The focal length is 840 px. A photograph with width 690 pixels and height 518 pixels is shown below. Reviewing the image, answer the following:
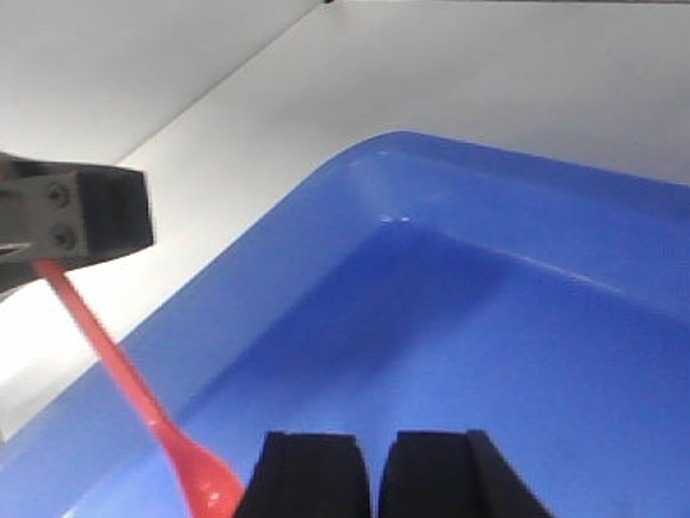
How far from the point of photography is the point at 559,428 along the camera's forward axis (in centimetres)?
23.3

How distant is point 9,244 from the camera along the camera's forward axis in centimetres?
22.0

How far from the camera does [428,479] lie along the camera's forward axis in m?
0.105

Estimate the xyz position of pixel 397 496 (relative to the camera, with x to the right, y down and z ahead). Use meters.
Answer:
(0.006, 0.028, 0.100)

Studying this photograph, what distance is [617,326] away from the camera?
251mm

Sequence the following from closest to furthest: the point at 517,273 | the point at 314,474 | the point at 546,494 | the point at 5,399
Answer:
the point at 314,474
the point at 546,494
the point at 517,273
the point at 5,399

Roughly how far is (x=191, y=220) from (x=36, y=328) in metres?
0.103

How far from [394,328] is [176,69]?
368 mm

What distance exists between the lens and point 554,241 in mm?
281

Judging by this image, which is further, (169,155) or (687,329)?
(169,155)

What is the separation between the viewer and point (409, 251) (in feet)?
1.102

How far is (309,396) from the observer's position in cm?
29.7

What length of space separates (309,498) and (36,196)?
0.144 meters

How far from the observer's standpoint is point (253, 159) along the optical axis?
0.504m

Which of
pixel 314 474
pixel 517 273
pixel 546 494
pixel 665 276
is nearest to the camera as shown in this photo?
pixel 314 474

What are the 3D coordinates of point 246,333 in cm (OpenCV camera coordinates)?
(-3.9, 2.9, 33.1)

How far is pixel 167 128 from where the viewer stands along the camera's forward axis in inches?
24.31

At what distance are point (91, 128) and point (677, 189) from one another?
445 mm

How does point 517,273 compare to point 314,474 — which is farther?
point 517,273

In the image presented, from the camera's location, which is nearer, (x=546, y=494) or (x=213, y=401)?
(x=546, y=494)

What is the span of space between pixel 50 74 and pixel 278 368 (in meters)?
0.340

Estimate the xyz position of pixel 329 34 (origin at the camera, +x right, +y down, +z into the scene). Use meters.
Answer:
(-0.011, -0.162, 0.611)
